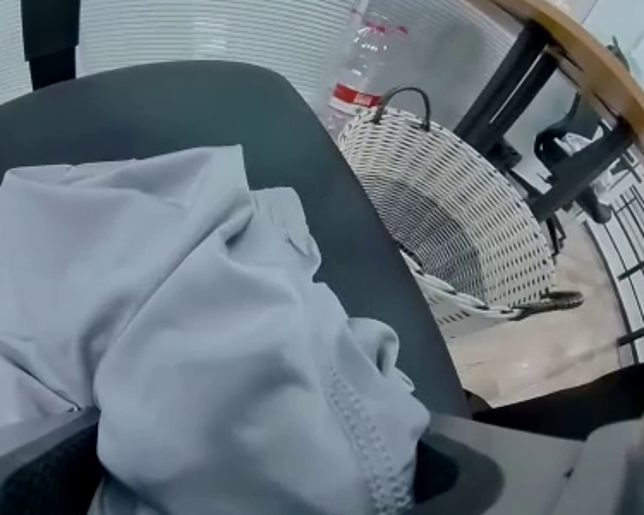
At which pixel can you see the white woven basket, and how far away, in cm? (x=462, y=212), 59.7cm
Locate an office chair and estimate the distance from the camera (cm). (x=117, y=117), 14.7cm
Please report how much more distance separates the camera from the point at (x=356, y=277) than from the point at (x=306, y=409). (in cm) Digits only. 10.6
